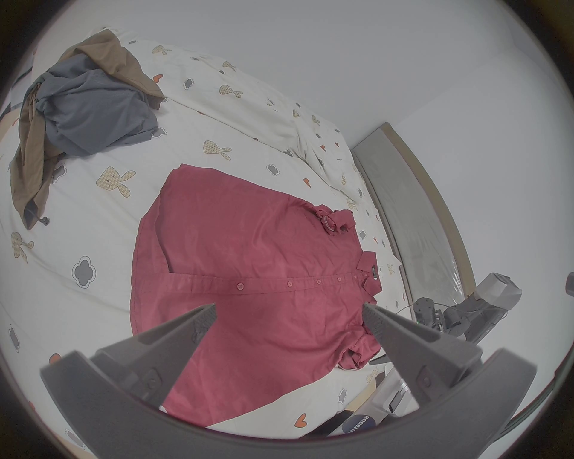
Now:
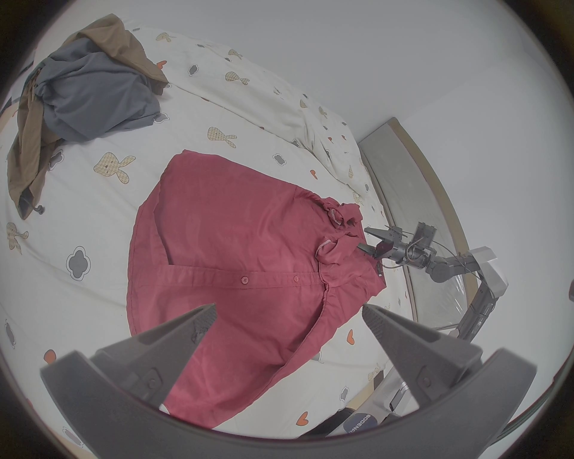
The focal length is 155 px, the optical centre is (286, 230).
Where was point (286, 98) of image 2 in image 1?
[279, 108]
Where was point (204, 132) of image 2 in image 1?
[200, 146]
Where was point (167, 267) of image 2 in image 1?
[168, 275]
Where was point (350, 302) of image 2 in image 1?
[345, 306]
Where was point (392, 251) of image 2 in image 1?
moved
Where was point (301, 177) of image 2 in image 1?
[294, 186]
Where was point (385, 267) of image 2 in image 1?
[380, 271]
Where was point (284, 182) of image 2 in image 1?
[277, 192]
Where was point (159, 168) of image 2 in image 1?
[158, 182]
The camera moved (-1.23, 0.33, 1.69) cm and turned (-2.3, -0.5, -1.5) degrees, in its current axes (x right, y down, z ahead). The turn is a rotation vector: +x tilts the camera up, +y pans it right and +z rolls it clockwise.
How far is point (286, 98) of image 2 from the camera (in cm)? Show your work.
Same point in image 1: (279, 108)
Lens distortion: too large to triangulate
Depth ≈ 58.0 cm
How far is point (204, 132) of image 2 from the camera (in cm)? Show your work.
Same point in image 1: (200, 146)
Lens distortion: too large to triangulate
Depth ≈ 31.1 cm
